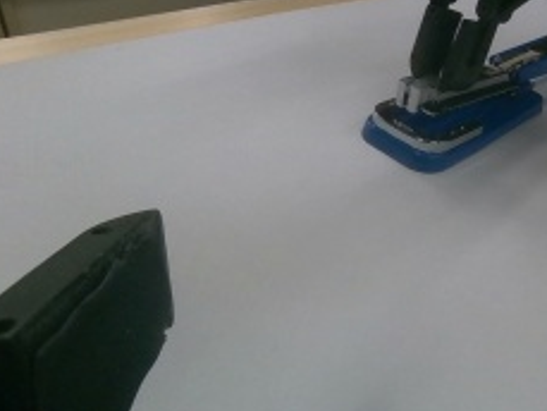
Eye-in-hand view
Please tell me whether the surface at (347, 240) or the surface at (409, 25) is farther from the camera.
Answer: surface at (409, 25)
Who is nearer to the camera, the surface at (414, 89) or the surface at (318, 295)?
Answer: surface at (318, 295)
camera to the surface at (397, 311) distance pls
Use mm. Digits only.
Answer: 198
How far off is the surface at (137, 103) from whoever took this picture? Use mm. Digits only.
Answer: 324
